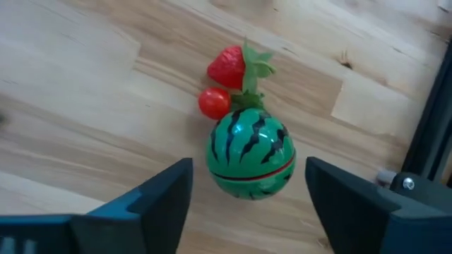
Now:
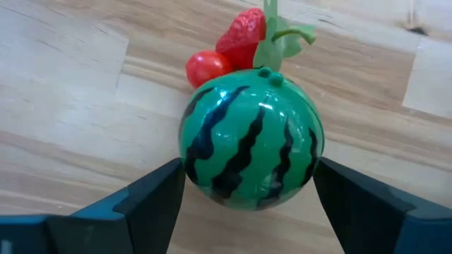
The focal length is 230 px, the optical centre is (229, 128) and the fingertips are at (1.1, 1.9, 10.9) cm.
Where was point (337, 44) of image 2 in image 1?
[293, 67]
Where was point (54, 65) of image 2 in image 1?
[75, 56]
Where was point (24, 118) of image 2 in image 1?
[47, 96]
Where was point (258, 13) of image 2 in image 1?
[239, 51]
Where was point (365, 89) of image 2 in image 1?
[307, 100]
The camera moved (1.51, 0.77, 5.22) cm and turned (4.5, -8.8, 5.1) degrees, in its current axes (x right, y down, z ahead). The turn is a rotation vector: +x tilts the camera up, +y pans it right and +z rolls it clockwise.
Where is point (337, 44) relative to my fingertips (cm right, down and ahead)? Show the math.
Same point in image 1: (293, 67)
Lens distortion: small
Corrected for the turn = (293, 67) rotated by (-4.5, 8.8, -5.1) degrees = (326, 76)
Shift in y = 76 - 44 = 32 px
Pixels from centre = 76 - 128 = -52 px
Depth = (focal length × move down - pixels from centre × move ahead) / shift = (230 × 0.77 - (-52) × 5.22) / 32 = (177.1 - (-271.44)) / 32 = 448.54 / 32 = 14.0 cm
Right of the camera ≈ 6.7 cm
Down from the camera ≈ -5.2 cm
From the fingertips = (right, down, depth) - fingertips = (6.7, -5.2, 14.0) - (1.1, 1.9, 10.9) = (5.6, -7.1, 3.1) cm
Between the fingers? no
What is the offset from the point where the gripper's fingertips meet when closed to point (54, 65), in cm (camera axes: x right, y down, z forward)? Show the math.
Same point in image 1: (75, 56)
Lens distortion: small
Corrected for the turn = (75, 56) rotated by (-4.5, 8.8, -5.1) degrees = (120, 92)
Shift in x = 120 - 54 = 66 px
Pixels from centre = 120 - 229 = -109 px
Depth = (focal length × move right - pixels from centre × move ahead) / shift = (230 × 1.51 - (-109) × 5.22) / 66 = (347.3 - (-568.98)) / 66 = 916.28 / 66 = 13.9 cm
Right of the camera = (x - centre x) × depth / focal length = (54 - 229) × 13.9 / 230 = -10.6 cm
Down from the camera = (y - centre y) × depth / focal length = (65 - 128) × 13.9 / 230 = -3.8 cm
From the fingertips = (right, down, depth) - fingertips = (-10.6, -3.8, 13.9) - (1.1, 1.9, 10.9) = (-11.7, -5.7, 3.0) cm
Between the fingers? no
